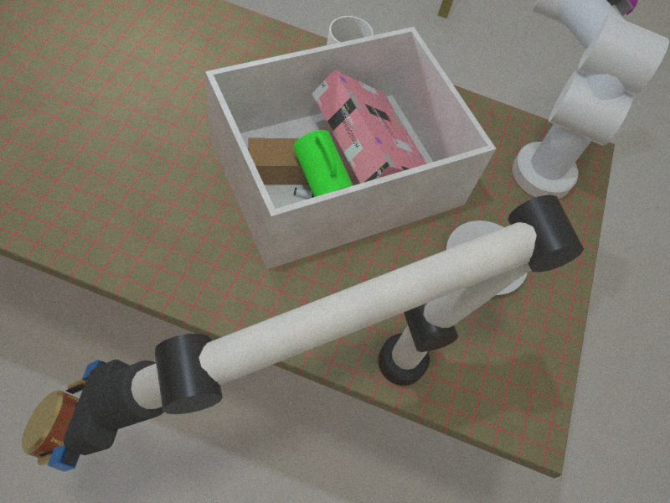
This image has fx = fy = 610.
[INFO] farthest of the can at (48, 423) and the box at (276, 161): The box.
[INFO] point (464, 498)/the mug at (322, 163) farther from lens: Point (464, 498).
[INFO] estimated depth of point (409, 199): 104.6 centimeters.
